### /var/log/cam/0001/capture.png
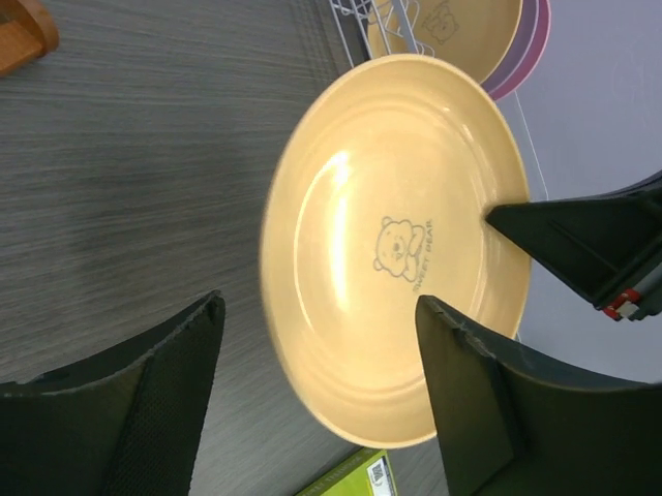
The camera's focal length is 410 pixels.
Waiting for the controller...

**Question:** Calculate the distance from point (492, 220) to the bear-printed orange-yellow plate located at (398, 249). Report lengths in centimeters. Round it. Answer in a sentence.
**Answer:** The 3D distance between point (492, 220) and the bear-printed orange-yellow plate located at (398, 249) comes to 8cm.

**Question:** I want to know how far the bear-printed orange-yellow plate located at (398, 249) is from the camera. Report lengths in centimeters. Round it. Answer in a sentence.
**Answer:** From the lens, the bear-printed orange-yellow plate located at (398, 249) is about 22cm away.

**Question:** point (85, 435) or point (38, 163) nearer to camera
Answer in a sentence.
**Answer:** For point (85, 435) versus point (38, 163), closer to the camera is point (85, 435).

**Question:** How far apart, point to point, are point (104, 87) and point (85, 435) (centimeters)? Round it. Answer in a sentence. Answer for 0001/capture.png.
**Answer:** The distance of point (104, 87) from point (85, 435) is about 31cm.

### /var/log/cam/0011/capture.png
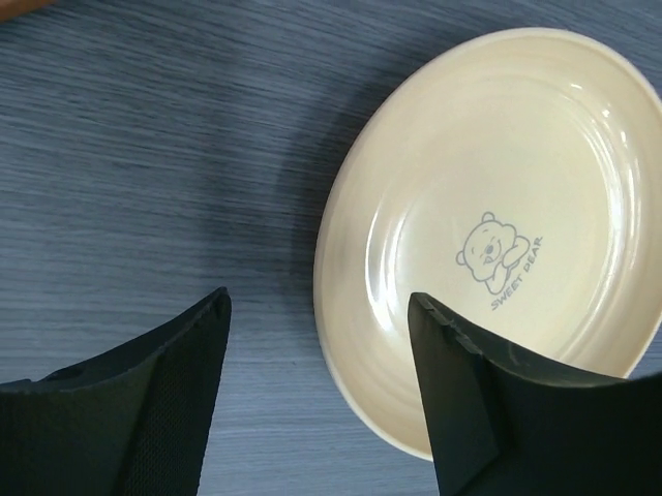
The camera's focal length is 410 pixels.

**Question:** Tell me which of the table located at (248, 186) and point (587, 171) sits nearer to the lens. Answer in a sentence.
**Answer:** Of the table located at (248, 186) and point (587, 171), the camera is closer to the table located at (248, 186).

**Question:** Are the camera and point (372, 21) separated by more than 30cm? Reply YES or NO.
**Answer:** NO

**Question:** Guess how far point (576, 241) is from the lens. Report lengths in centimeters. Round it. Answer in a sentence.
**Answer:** The depth at point (576, 241) is 21cm.

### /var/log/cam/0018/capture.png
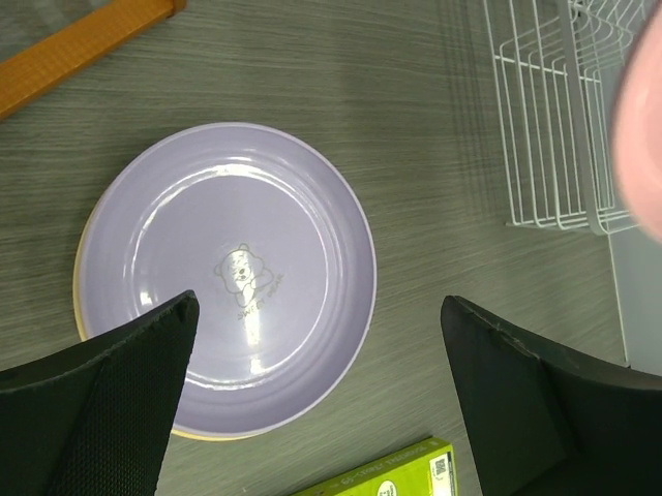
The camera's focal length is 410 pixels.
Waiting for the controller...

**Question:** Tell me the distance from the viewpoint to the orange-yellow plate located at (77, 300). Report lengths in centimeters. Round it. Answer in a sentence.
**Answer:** The depth at the orange-yellow plate located at (77, 300) is 21cm.

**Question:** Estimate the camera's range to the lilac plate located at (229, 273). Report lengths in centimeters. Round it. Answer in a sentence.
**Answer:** The range from the camera to the lilac plate located at (229, 273) is 27cm.

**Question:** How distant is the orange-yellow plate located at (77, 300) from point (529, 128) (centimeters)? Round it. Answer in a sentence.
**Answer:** The Euclidean distance from point (529, 128) to the orange-yellow plate located at (77, 300) measures 54cm.

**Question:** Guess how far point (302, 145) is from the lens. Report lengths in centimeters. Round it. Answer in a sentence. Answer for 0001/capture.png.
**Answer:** From the lens, point (302, 145) is about 16cm away.

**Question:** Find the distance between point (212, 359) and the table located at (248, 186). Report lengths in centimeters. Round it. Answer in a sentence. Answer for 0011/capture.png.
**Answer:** Between point (212, 359) and the table located at (248, 186), the distance is 7cm.

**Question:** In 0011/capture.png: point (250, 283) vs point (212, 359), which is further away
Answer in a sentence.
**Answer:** Between point (250, 283) and point (212, 359), the one lying at greater depth is point (250, 283).

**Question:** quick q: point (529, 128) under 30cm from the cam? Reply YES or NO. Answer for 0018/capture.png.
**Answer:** NO

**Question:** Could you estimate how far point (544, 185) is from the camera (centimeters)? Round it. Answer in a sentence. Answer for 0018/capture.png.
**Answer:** Point (544, 185) appears at a camera distance of 54cm.

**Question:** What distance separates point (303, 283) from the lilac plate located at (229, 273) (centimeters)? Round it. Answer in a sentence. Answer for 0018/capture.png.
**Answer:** The distance from point (303, 283) to the lilac plate located at (229, 273) is 6cm.

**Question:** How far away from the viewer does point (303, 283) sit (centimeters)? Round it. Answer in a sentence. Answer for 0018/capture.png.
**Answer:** Point (303, 283) sits 30cm from the camera.

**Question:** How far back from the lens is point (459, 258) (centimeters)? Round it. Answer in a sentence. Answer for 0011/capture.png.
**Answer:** Along the camera's viewing axis, point (459, 258) is 19cm out.

